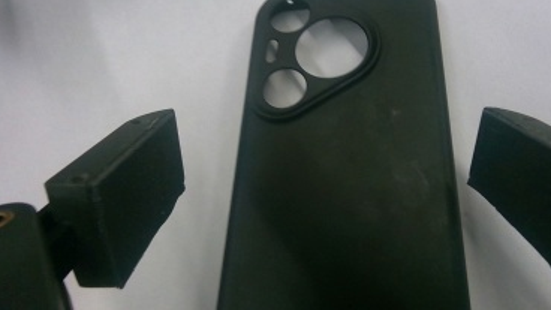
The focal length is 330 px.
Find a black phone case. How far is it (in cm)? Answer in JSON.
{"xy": [345, 237], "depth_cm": 9.9}
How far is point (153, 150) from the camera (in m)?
0.08
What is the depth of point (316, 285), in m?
0.10
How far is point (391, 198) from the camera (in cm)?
10.0
